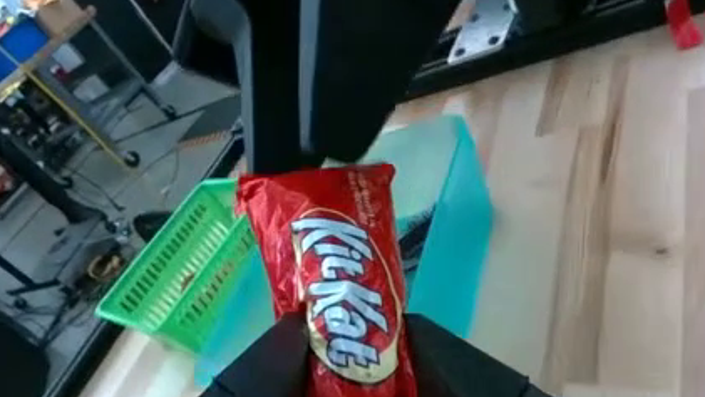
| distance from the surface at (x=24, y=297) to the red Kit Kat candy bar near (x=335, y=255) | 371.1 centimeters |
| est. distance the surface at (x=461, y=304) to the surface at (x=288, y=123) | 17.7 centimeters |
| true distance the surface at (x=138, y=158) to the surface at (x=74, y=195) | 53.7 centimeters |
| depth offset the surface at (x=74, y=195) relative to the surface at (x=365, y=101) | 365.5 centimeters |
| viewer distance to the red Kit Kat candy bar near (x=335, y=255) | 10.1 centimeters |
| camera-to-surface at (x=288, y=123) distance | 14.1 centimeters |
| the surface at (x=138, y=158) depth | 402.0 centimeters |
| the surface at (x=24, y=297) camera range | 314.9 centimeters |
